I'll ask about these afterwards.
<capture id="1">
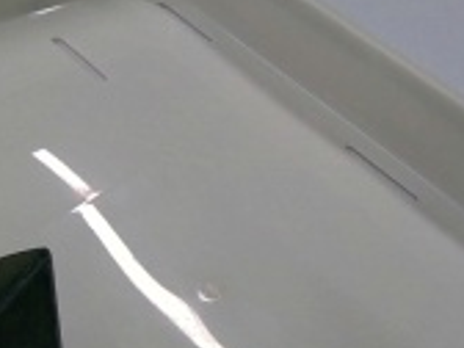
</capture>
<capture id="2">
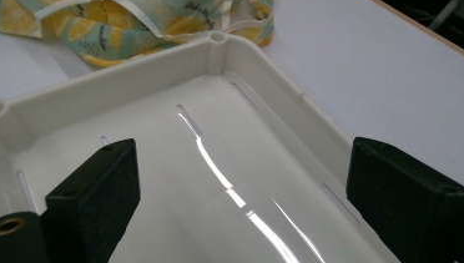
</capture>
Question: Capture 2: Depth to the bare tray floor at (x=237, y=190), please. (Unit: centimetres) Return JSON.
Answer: {"result_cm": 19.2}

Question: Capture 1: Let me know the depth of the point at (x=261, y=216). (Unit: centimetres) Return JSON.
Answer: {"result_cm": 20.8}

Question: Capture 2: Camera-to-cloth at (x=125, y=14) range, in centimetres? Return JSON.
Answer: {"result_cm": 21.1}

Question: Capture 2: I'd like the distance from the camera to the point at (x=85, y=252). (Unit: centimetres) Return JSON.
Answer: {"result_cm": 6.1}

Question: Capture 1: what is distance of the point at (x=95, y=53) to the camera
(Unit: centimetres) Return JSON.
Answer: {"result_cm": 25.7}

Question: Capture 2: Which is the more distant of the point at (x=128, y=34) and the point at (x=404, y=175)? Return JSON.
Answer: {"result": "point at (x=128, y=34)"}

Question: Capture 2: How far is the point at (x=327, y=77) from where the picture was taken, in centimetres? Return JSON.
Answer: {"result_cm": 28.1}

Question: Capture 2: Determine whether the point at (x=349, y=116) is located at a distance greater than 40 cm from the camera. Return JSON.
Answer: {"result": false}

